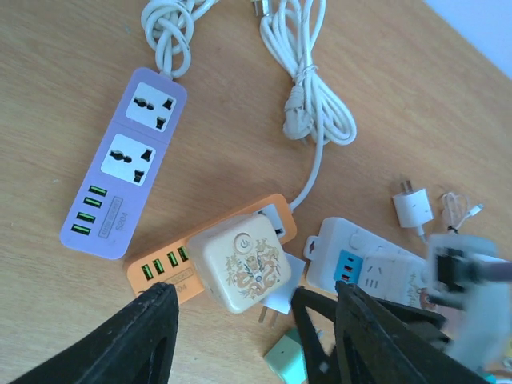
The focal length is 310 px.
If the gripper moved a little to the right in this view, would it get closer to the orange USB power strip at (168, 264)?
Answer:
no
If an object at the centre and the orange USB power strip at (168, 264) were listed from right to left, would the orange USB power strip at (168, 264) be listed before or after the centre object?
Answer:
after
